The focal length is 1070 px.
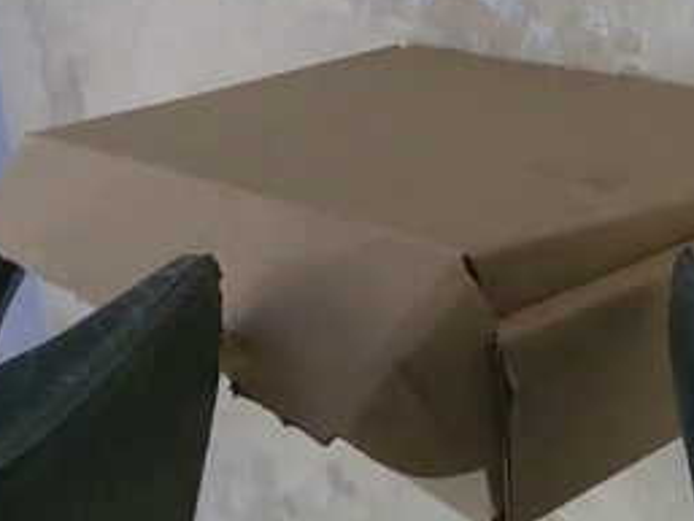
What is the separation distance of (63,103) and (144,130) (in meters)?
0.47

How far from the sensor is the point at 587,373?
0.15 meters

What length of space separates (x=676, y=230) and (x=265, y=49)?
31.3cm

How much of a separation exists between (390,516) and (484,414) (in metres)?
0.31

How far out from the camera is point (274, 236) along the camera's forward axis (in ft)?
0.55

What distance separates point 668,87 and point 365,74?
0.297 ft

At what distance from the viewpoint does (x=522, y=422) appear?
14.3cm

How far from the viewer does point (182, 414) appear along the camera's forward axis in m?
0.13

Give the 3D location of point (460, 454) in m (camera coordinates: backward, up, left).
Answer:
(-0.142, -0.025, -0.015)

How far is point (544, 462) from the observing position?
0.15 m

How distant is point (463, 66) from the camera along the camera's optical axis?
309 millimetres

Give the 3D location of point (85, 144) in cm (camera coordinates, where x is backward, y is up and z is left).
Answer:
(-23.3, 2.5, 5.6)

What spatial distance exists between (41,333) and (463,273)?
0.74m

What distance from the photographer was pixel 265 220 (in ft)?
0.56

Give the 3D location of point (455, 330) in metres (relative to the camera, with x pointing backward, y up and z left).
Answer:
(-0.138, -0.009, -0.014)

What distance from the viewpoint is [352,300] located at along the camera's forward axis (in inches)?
5.78

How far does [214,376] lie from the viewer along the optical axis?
0.14 meters

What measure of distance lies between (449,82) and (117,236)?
116 mm
